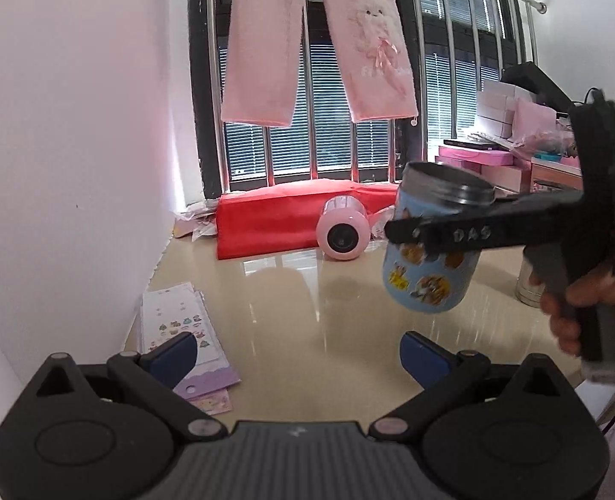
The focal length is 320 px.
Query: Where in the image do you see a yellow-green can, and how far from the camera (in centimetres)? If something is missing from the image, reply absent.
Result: absent
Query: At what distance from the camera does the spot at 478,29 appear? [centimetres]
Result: I'd say 91.5 centimeters.
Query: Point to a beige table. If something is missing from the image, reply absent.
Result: 301,313
